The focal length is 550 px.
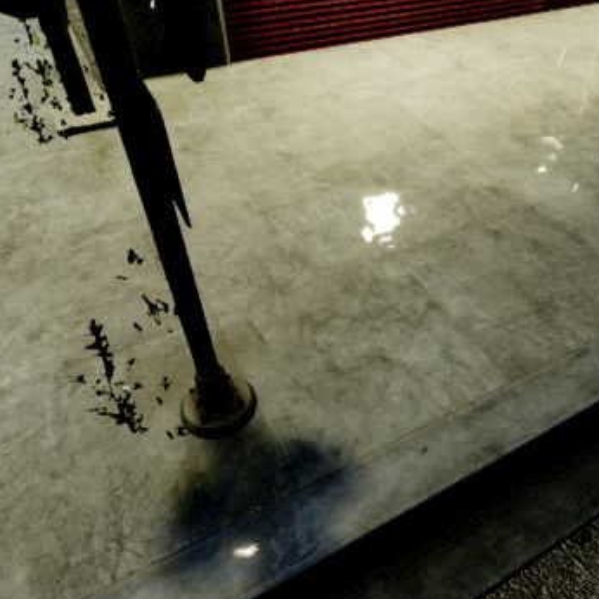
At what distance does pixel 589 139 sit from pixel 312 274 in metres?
3.11

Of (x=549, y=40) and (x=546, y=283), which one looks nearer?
(x=546, y=283)

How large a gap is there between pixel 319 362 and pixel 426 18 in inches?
230

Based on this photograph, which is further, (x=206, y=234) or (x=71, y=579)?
(x=206, y=234)

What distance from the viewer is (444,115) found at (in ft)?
17.2

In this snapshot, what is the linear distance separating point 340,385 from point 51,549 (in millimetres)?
1434

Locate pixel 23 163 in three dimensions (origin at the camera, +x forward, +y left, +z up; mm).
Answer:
(4933, 2160, 1105)

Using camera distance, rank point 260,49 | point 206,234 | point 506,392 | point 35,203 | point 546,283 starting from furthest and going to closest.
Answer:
point 260,49
point 35,203
point 206,234
point 546,283
point 506,392

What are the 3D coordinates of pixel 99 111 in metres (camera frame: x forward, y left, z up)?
(5.40, 1.75, 1.71)

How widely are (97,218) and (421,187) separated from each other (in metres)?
2.41

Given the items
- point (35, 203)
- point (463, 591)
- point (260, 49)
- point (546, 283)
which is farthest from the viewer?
point (260, 49)

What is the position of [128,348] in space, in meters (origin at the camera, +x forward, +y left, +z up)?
(3.34, 0.92, -0.27)

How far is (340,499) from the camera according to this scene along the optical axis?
8.24ft

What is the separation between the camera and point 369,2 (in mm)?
6632

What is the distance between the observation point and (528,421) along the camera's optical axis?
2.68 m

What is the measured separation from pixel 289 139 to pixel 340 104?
845 mm

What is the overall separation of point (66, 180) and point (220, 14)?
260 cm

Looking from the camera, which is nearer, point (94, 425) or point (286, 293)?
point (94, 425)

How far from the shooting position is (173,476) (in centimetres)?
272

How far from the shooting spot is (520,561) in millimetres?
2413

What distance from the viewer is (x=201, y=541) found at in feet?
8.11

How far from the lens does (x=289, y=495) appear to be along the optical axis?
2568mm

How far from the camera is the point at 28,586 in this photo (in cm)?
245
